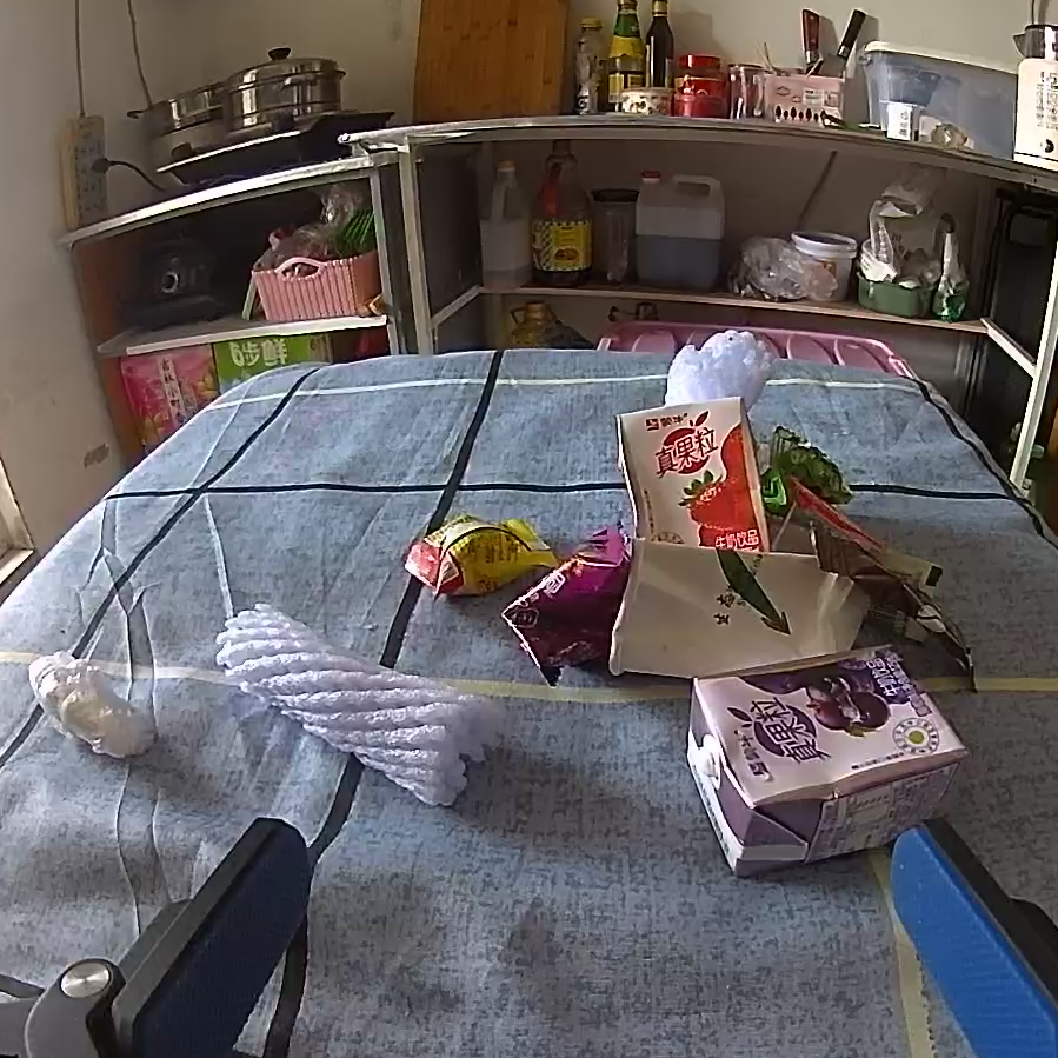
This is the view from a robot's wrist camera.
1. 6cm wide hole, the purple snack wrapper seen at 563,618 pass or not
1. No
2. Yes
2
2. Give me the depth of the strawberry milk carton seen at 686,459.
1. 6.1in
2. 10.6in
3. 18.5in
2
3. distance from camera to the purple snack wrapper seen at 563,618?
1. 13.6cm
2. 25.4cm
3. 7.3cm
2
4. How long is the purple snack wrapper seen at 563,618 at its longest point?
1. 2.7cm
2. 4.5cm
2
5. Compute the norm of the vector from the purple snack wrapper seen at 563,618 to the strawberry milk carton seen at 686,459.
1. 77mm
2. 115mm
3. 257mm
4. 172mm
1
